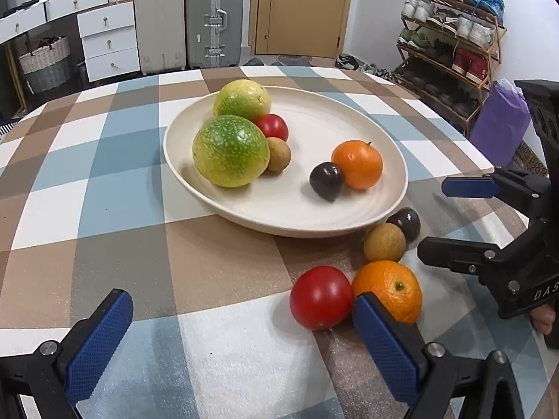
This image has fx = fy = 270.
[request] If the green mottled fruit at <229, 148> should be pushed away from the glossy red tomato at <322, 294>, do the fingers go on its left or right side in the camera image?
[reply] right
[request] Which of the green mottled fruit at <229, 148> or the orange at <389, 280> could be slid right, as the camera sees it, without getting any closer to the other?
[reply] the orange
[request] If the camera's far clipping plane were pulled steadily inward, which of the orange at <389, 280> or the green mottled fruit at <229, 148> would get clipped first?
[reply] the green mottled fruit
